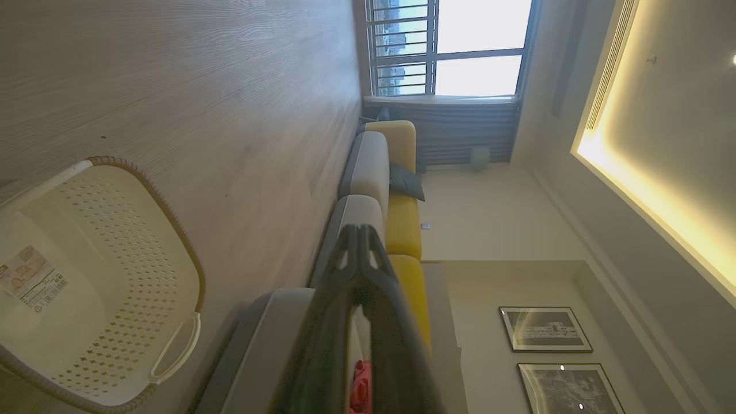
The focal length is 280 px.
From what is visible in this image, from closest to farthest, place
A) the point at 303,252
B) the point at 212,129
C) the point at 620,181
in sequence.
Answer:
the point at 212,129, the point at 303,252, the point at 620,181

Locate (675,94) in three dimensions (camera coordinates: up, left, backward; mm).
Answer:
(922, -2762, -2337)

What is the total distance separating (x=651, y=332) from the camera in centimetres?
197.0

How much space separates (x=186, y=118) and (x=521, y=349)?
2.813 meters

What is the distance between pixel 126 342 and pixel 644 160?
155.25 inches

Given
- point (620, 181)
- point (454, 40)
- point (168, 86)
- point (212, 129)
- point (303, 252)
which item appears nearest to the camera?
point (168, 86)

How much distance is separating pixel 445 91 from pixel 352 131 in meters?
2.149

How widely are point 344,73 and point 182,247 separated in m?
2.491

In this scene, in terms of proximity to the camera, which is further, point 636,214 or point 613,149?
point 613,149

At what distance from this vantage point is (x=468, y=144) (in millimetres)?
4214

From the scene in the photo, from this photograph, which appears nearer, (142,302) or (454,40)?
(142,302)

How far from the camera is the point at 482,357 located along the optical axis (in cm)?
227.1

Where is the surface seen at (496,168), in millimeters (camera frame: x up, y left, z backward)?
(453, -2019, -4297)

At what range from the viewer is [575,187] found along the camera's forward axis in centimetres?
333.6

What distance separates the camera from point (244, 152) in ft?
2.999

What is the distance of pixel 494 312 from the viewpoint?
2652mm

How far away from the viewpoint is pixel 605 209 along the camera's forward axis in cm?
283.9

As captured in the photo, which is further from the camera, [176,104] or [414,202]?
[414,202]

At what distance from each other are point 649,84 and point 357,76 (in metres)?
2.992

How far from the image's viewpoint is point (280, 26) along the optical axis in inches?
48.12

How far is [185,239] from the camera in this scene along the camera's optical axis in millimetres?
451

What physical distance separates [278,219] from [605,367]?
2.757 metres

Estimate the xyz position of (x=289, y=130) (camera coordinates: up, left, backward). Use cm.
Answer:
(31.3, 34.8, -129.3)
